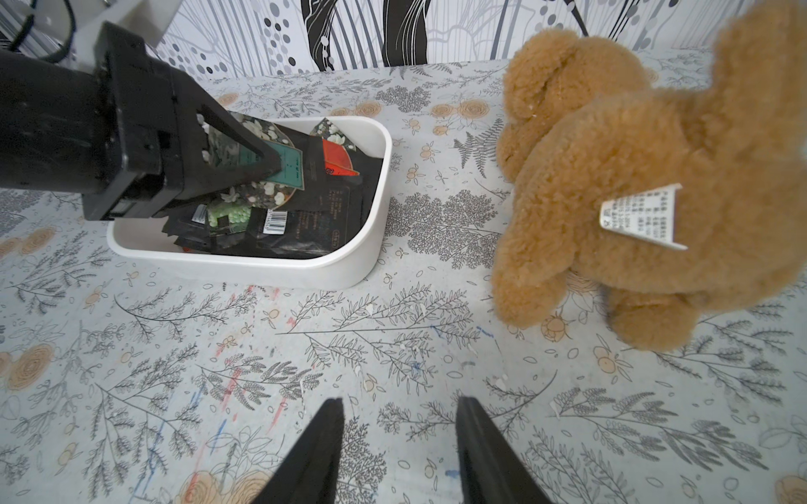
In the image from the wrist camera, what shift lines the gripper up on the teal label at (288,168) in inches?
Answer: 3.7 inches to the left / 1.6 inches up.
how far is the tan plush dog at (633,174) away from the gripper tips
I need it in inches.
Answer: 5.2 inches.
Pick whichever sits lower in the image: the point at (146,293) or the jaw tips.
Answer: The jaw tips.
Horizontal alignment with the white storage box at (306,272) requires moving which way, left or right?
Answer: Left.
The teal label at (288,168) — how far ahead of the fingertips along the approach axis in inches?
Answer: 6.8 inches.
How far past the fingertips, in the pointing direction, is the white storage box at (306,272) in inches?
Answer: 4.7 inches.
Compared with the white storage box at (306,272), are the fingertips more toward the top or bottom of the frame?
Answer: Bottom.
